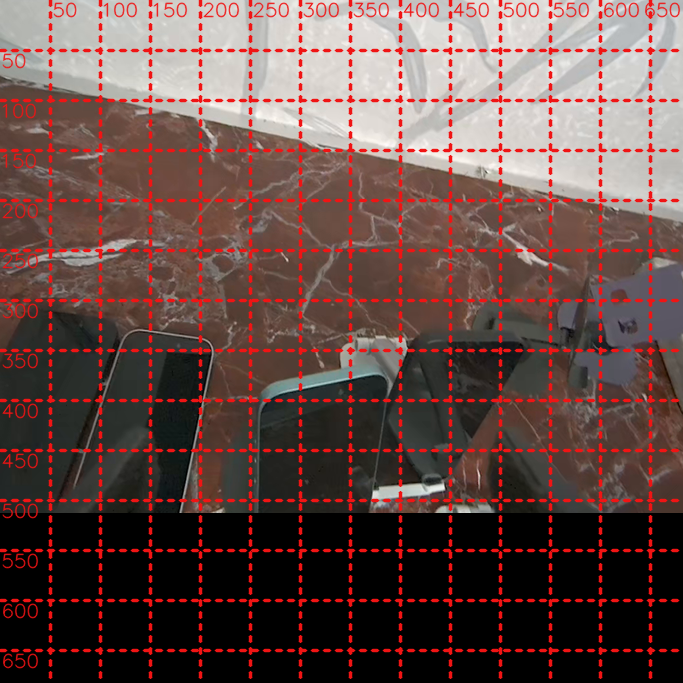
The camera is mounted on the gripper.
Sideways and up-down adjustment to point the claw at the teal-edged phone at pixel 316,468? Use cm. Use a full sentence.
Getting the TCP in line with the teal-edged phone at pixel 316,468 takes 0.3 centimetres to the left and 14.0 centimetres down.
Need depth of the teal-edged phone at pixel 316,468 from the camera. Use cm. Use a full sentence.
From where the picture was taken, the teal-edged phone at pixel 316,468 is about 23.9 centimetres away.
